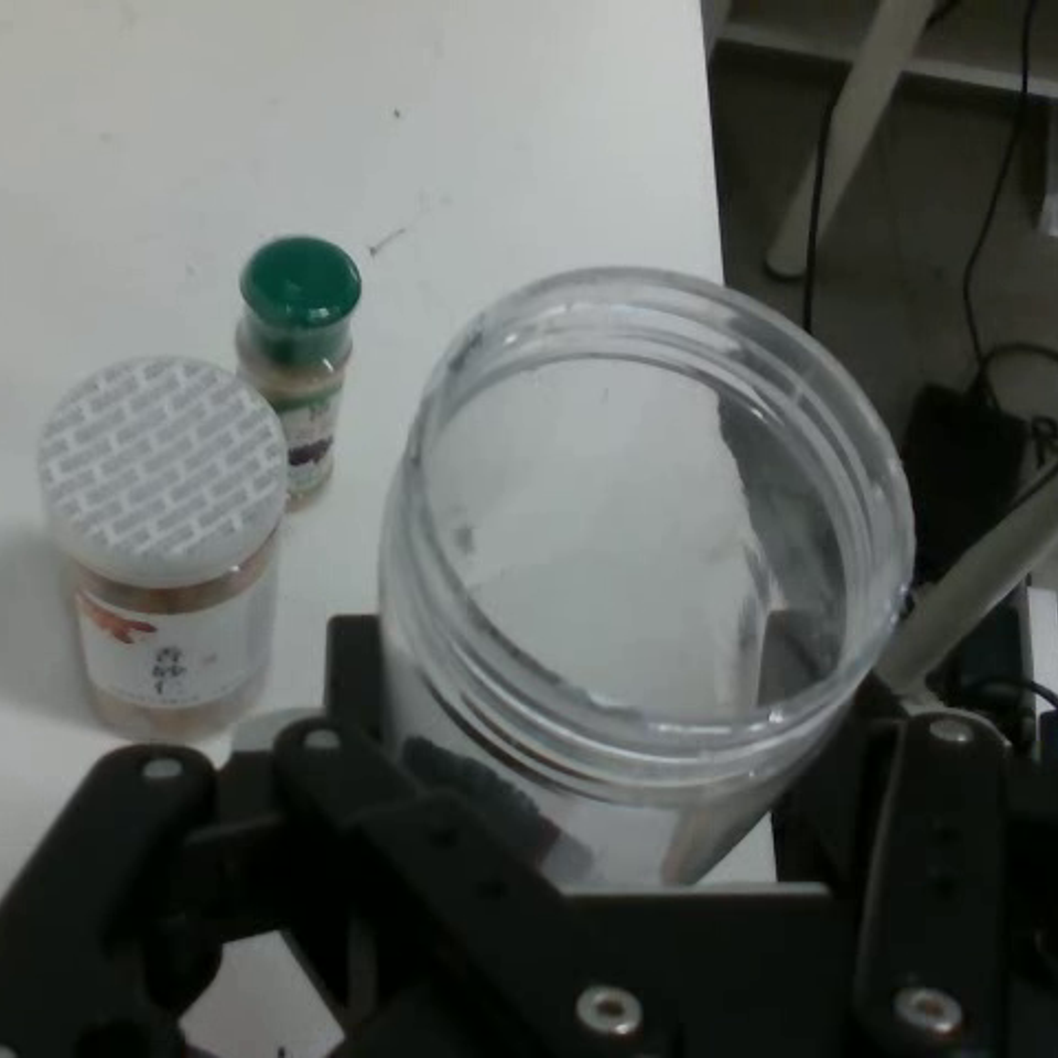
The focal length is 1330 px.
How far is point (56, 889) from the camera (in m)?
0.117
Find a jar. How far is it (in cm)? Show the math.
Position in the image: (164, 483)
Endpoints: (62, 549), (274, 549)
Apparent size = 274 - 62 = 212 px
Actual size: about 5.4 cm
Depth = focal length * actual size / apparent size = 1330 * 5.4 / 212 = 33.9 cm
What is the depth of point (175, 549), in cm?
32.7
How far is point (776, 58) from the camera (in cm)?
145.7
